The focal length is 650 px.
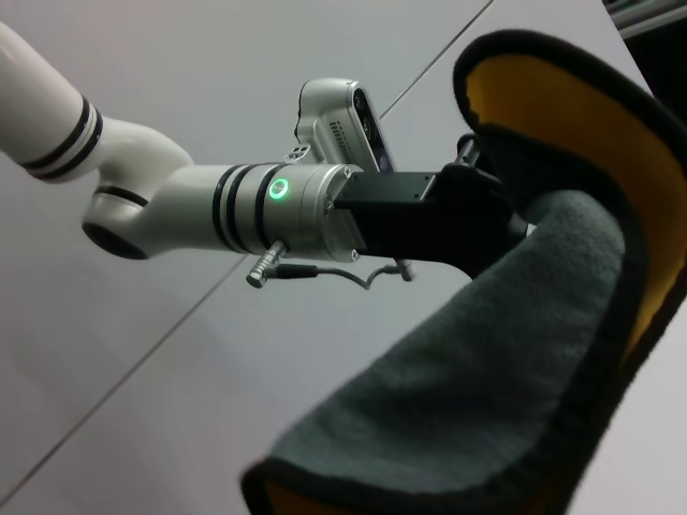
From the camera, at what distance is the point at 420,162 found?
76.6 centimetres

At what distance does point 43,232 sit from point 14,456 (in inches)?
7.99

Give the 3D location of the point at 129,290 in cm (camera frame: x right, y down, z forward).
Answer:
(-21.4, 3.0, 63.1)

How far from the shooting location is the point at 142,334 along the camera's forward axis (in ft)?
2.089

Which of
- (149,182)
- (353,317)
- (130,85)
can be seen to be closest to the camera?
(149,182)

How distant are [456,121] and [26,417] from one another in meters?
0.555

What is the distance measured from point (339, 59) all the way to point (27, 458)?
506mm

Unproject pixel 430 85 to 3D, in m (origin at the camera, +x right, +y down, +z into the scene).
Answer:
(0.095, -0.207, 0.774)

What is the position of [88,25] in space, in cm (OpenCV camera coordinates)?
(-24.3, -21.7, 60.9)

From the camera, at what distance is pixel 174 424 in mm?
652

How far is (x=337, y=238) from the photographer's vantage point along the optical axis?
0.388 m

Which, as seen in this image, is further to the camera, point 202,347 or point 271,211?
point 202,347

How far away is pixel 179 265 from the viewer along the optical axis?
652 millimetres

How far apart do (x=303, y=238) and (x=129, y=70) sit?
341 mm

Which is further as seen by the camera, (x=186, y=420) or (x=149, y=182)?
(x=186, y=420)

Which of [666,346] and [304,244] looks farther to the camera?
[666,346]

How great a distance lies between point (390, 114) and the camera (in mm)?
749

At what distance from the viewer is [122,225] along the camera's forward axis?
48.3 centimetres

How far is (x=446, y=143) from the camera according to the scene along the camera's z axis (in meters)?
0.782

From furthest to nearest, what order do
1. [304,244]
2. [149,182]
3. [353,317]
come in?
[353,317]
[149,182]
[304,244]

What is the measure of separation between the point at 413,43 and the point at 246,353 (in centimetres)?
40.4

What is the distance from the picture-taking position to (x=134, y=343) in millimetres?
634

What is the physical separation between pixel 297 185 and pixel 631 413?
20.06 inches
